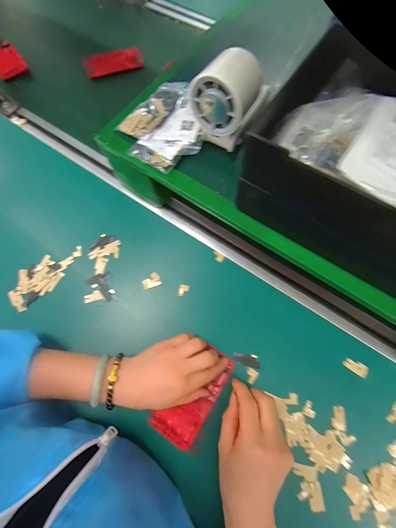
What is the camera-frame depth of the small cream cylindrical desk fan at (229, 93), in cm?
26.8
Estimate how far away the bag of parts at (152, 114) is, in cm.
33.1
